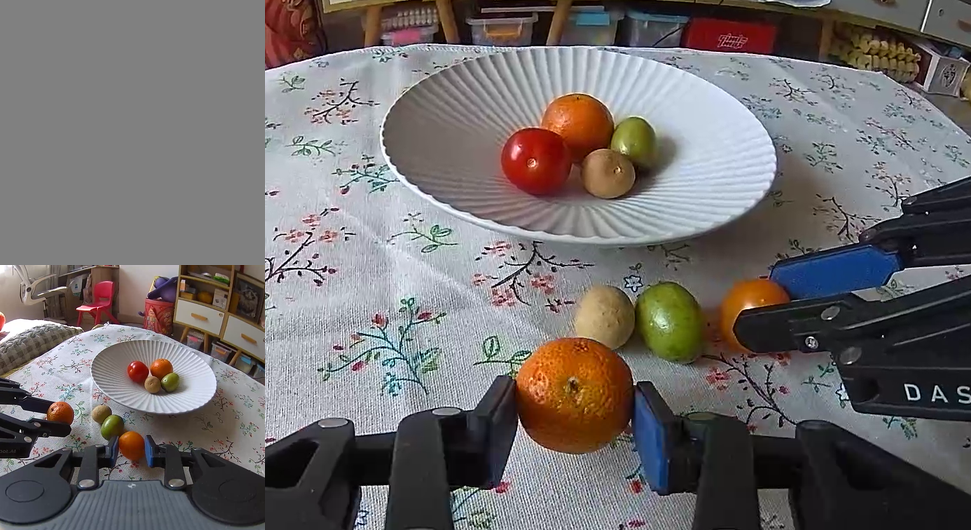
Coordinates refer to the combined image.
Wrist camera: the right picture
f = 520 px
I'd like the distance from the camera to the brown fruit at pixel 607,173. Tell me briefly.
The brown fruit at pixel 607,173 lies at roughly 26.4 centimeters from the camera.
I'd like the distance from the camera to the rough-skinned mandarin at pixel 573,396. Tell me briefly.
The rough-skinned mandarin at pixel 573,396 lies at roughly 14.0 centimeters from the camera.
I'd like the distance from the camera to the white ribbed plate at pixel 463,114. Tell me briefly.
The white ribbed plate at pixel 463,114 lies at roughly 29.8 centimeters from the camera.
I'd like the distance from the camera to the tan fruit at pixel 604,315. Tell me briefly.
The tan fruit at pixel 604,315 lies at roughly 20.1 centimeters from the camera.
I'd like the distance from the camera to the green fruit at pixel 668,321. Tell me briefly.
The green fruit at pixel 668,321 lies at roughly 19.9 centimeters from the camera.
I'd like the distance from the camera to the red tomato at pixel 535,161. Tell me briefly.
The red tomato at pixel 535,161 lies at roughly 25.6 centimeters from the camera.
